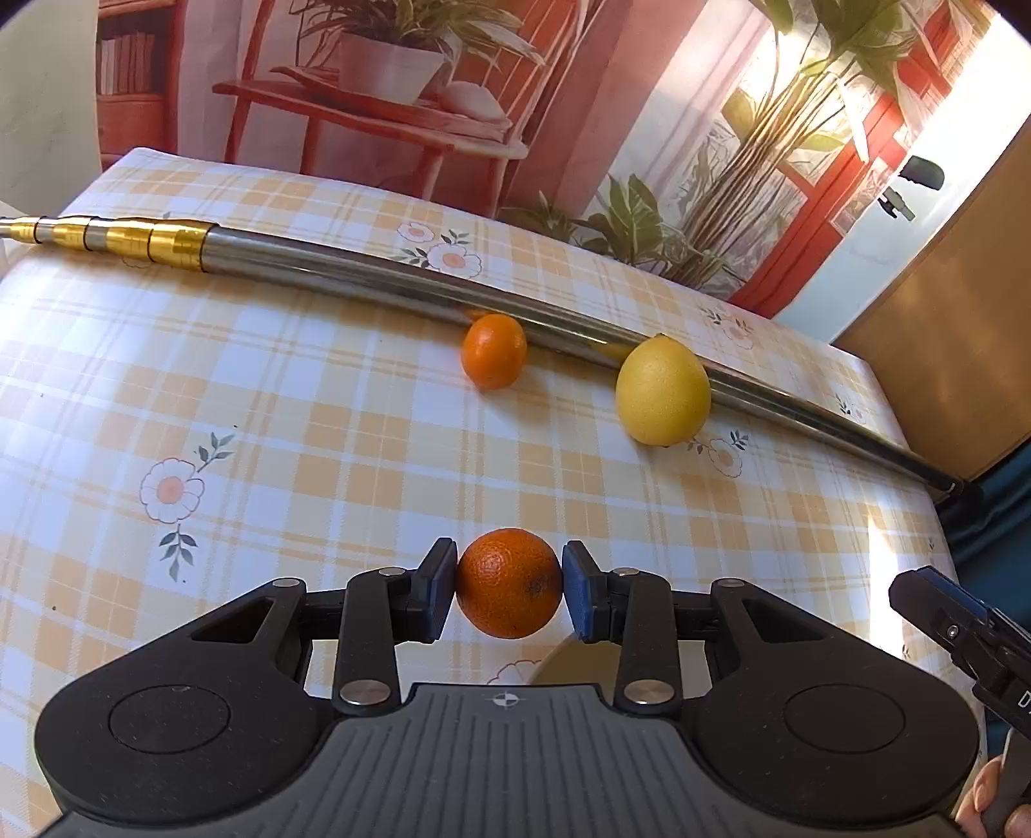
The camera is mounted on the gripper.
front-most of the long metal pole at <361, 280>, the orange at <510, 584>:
orange
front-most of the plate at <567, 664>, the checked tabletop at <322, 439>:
plate
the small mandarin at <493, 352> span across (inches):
1.4
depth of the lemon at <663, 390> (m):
0.247
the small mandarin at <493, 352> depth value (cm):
24.2
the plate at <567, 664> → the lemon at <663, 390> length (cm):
14.8
